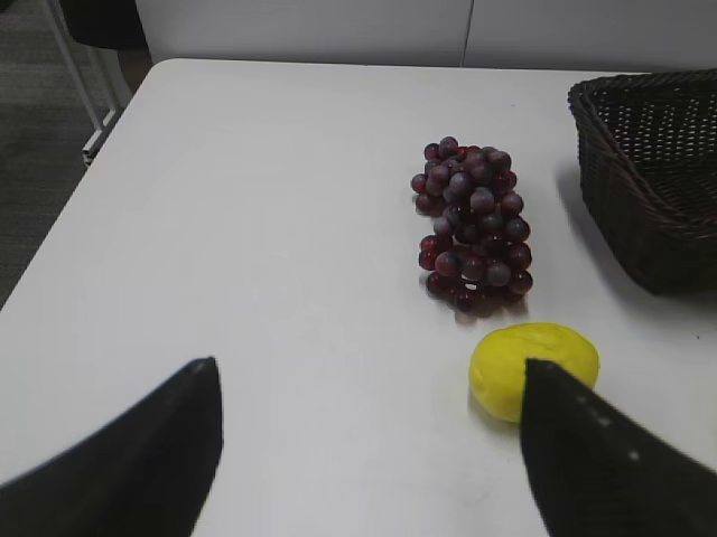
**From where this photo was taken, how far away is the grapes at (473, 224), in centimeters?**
45.0

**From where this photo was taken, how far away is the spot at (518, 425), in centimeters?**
37.3

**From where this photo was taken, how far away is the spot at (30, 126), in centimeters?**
179.0

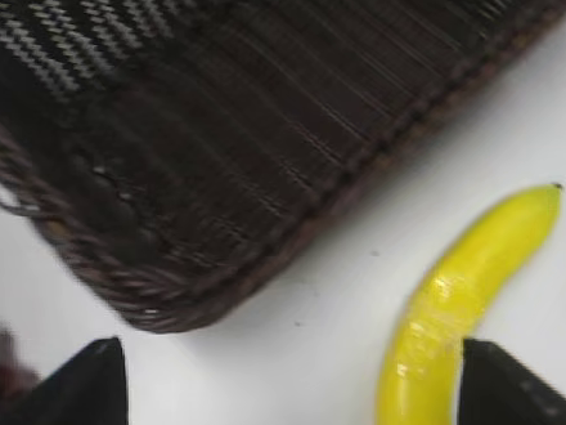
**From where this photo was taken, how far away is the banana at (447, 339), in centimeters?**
31.0

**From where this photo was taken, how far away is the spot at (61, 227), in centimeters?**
25.6

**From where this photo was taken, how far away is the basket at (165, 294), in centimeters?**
24.2

